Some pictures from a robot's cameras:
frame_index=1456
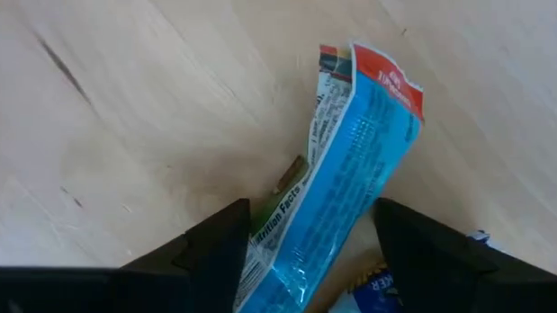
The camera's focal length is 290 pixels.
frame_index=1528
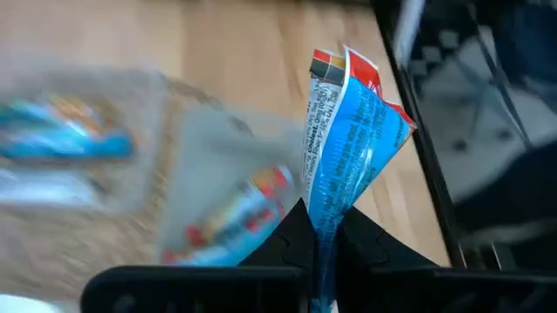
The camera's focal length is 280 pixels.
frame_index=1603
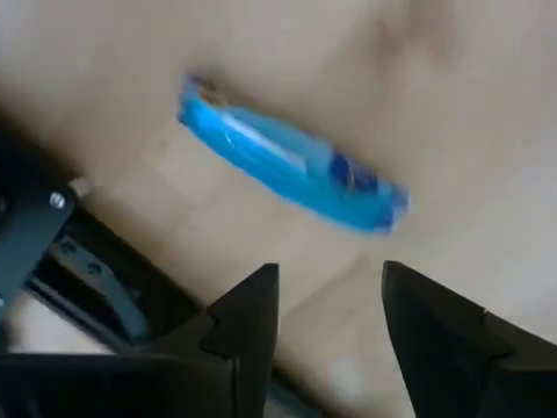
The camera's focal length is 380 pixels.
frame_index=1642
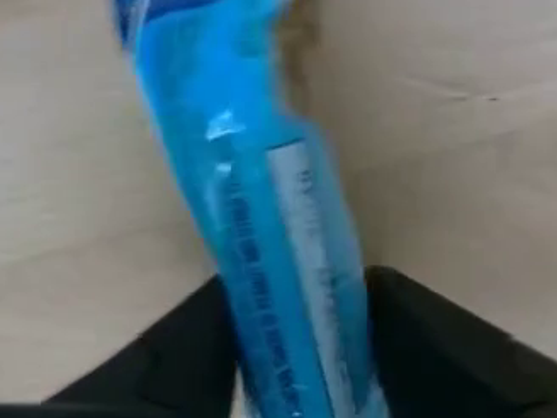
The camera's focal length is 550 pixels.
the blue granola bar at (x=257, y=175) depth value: 82 mm.
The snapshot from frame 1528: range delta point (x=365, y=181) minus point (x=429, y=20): -494 mm.
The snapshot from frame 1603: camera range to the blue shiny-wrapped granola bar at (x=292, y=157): 189 mm.
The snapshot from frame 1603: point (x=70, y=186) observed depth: 215 mm.
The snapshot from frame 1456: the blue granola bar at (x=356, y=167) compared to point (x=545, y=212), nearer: The blue granola bar at (x=356, y=167).
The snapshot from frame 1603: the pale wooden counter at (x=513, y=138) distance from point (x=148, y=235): 226 mm.
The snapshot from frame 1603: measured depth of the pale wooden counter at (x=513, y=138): 196 mm.
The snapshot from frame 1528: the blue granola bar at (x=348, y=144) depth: 79 mm.
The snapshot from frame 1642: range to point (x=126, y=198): 111 mm.
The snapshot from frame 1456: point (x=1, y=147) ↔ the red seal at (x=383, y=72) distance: 151 mm.
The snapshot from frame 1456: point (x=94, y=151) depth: 116 mm.
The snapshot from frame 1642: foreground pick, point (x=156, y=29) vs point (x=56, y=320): Point (x=156, y=29).
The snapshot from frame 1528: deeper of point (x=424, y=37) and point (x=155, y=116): Point (x=424, y=37).
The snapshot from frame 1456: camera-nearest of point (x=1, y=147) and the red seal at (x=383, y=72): The red seal at (x=383, y=72).
